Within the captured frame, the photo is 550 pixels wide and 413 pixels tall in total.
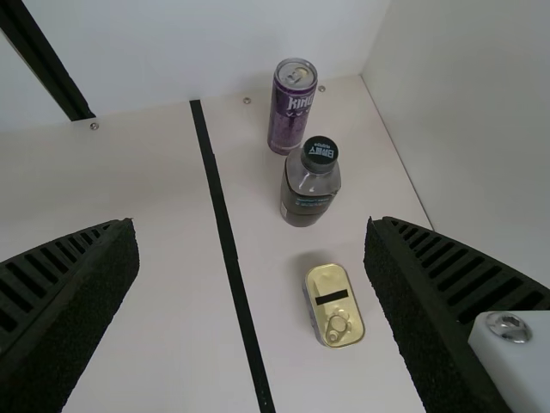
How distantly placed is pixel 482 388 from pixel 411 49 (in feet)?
1.733

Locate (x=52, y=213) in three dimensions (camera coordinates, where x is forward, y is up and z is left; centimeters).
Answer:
(48.7, -1.1, 32.4)

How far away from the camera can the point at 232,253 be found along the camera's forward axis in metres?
0.483

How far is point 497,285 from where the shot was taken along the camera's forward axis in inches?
2.93

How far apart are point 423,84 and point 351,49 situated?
0.158 m

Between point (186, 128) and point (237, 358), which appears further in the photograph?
point (186, 128)

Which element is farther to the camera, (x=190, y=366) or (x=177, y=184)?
(x=177, y=184)

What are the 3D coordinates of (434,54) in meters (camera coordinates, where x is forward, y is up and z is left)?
(0.445, 0.201, -0.211)

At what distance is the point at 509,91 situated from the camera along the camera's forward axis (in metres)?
0.354

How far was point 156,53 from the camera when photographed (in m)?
0.484

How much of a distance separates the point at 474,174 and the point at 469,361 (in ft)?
1.407

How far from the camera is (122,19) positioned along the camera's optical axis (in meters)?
0.424

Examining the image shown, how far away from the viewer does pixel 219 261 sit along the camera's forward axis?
18.74 inches

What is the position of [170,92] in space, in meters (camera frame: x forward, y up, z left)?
(0.556, 0.187, 0.174)

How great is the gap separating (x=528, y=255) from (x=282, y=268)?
295 mm

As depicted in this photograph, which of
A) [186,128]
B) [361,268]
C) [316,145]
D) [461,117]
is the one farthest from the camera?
[186,128]

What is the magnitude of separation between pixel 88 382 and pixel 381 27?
0.657 meters

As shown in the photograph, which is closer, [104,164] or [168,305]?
[168,305]

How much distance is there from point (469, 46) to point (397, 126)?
0.597 feet

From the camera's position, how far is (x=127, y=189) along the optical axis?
51.0 cm

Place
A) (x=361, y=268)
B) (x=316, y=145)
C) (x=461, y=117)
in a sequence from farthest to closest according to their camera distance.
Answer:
(x=361, y=268)
(x=461, y=117)
(x=316, y=145)

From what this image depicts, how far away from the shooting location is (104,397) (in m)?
0.400

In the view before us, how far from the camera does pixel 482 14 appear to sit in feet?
1.193
